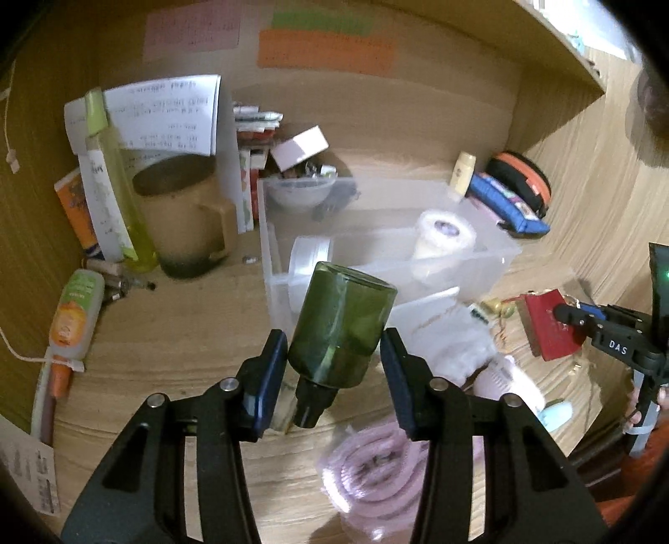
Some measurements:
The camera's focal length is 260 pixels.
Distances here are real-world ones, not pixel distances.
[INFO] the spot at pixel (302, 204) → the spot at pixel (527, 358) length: 0.31 m
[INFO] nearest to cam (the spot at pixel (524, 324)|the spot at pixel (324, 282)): The spot at pixel (324, 282)
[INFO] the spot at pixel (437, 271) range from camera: 0.20 m
